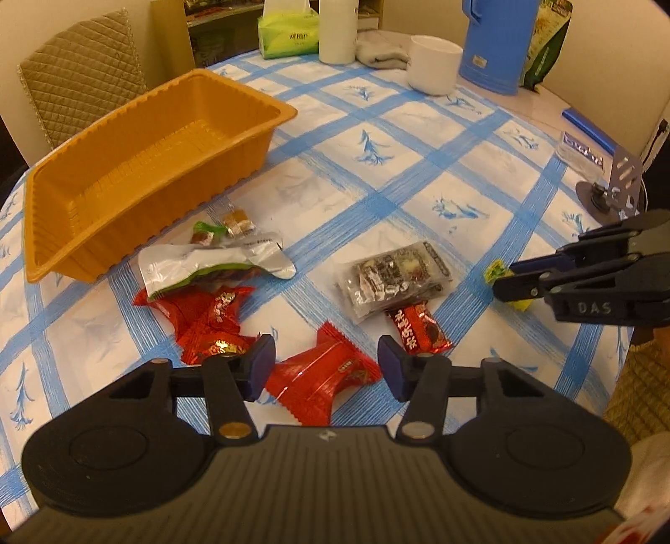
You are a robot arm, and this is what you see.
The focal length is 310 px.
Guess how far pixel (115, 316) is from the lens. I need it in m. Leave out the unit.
0.214

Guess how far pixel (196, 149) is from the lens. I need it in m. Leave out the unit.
0.333

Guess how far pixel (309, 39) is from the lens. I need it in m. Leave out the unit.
0.489

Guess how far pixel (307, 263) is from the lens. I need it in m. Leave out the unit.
0.245

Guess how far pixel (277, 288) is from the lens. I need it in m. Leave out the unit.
0.232

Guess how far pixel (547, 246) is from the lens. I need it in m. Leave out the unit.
0.258

